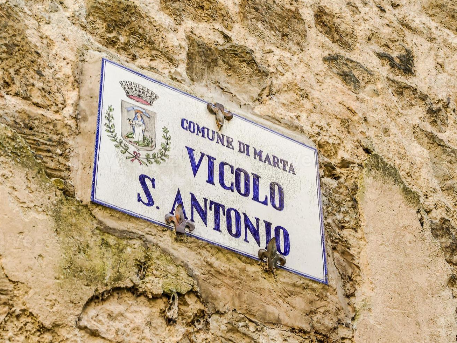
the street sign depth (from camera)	2.26 metres.
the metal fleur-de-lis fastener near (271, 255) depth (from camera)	2.22 metres.
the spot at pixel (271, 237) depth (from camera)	2.26 metres.
